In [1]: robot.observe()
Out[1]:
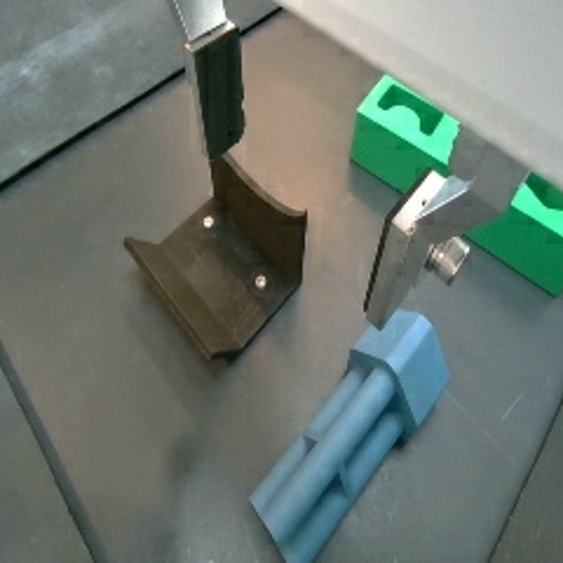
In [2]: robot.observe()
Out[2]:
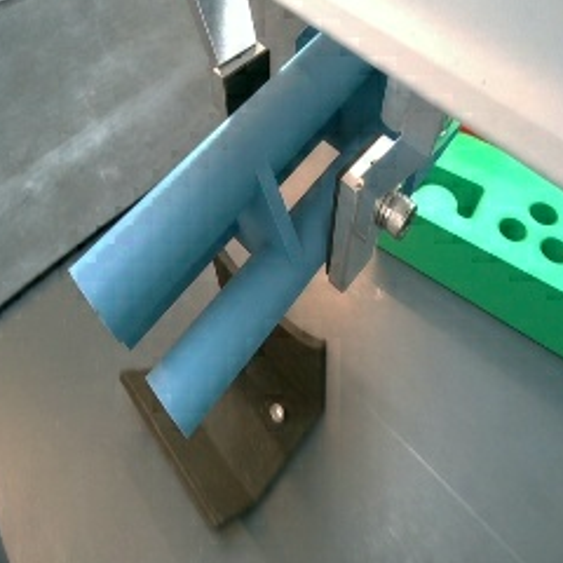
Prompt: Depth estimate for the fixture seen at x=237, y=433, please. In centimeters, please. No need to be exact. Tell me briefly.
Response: Looks like 28 centimeters.

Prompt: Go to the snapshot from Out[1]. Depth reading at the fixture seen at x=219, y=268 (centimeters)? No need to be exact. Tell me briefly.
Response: Depth: 34 centimeters.

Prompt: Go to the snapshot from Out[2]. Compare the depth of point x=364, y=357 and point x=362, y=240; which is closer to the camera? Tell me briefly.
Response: Looks like point x=362, y=240.

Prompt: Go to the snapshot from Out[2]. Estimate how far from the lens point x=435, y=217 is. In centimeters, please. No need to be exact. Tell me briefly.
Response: Approximately 31 centimeters.

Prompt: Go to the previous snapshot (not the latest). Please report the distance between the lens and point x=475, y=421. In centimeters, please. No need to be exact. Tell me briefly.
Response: It's 29 centimeters away.

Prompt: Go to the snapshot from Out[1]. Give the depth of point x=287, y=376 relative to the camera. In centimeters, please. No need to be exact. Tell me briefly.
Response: Close to 31 centimeters.

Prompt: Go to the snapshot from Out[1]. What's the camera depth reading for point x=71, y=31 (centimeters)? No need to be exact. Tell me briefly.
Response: Looks like 42 centimeters.

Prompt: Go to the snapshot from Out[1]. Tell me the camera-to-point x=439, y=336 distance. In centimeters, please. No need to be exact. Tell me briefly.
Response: It's about 32 centimeters away.

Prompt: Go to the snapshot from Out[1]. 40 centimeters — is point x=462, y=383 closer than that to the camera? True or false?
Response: true

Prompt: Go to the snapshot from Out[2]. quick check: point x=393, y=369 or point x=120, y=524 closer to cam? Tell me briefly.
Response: Closer: point x=120, y=524

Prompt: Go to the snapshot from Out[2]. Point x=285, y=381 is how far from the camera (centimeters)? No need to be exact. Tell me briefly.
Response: I'd estimate 30 centimeters.

